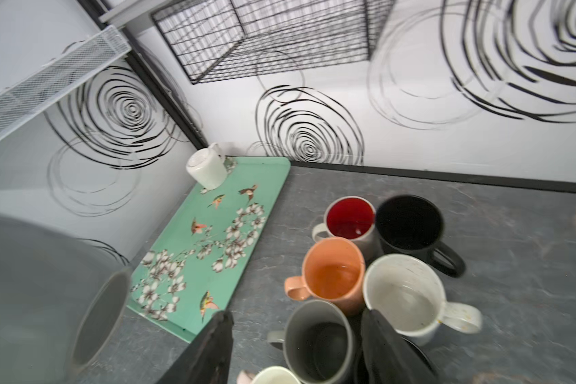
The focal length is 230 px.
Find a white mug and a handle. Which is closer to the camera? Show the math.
White mug: at (206, 167), depth: about 63.6 cm
Handle: at (463, 317), depth: about 24.5 cm
Comparison: 24.5 < 63.6
Answer: handle
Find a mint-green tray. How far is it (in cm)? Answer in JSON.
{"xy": [187, 275], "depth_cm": 51.8}
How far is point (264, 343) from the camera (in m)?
0.38
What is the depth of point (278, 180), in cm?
61.1
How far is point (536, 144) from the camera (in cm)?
37.0
